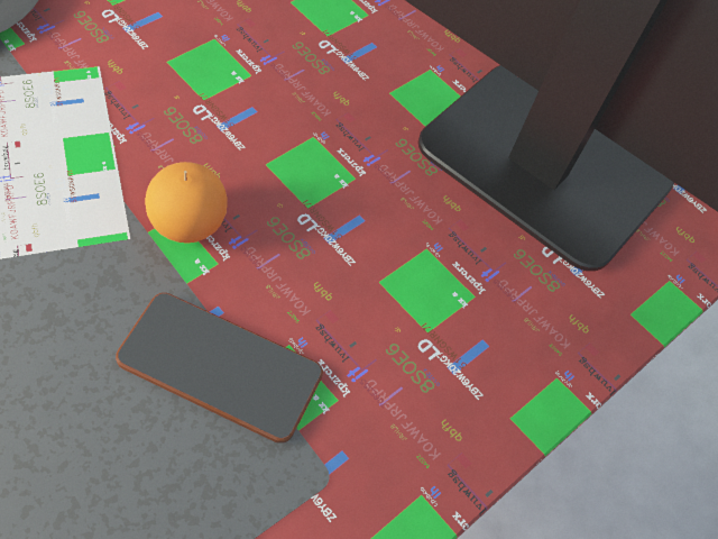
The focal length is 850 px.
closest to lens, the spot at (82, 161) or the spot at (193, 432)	the spot at (193, 432)
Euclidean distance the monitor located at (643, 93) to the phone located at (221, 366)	41.8 centimetres
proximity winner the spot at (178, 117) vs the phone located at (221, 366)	the phone located at (221, 366)
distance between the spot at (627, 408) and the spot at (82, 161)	109.2 centimetres
